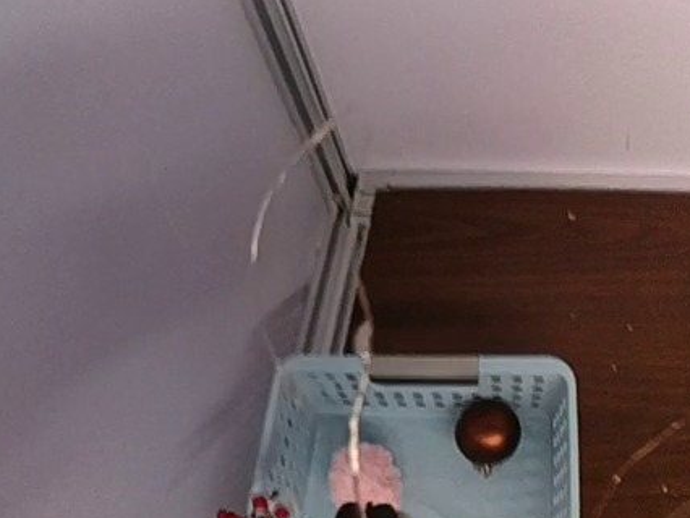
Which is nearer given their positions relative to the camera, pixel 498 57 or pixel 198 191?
pixel 198 191

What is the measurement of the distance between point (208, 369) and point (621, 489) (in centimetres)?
32.3

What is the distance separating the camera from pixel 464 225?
521 mm

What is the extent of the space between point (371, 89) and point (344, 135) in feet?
0.239

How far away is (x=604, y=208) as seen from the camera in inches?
19.25

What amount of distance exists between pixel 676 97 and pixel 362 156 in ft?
1.091

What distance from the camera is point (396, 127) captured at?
543 millimetres

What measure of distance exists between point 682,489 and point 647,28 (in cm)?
37.2

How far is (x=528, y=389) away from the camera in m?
0.362

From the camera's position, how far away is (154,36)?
0.311 metres

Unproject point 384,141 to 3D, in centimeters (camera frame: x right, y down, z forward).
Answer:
(4.2, -12.4, 56.5)

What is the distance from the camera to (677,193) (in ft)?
1.559

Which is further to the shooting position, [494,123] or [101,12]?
[494,123]

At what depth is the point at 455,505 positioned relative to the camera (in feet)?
1.234

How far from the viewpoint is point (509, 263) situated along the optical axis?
48.4 centimetres

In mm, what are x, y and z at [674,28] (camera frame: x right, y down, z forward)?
(275, -192, 370)

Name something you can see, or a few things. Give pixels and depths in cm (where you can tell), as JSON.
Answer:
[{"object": "thin pale ribbon", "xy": [357, 407]}, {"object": "blue basket", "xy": [421, 366], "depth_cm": 36.4}]
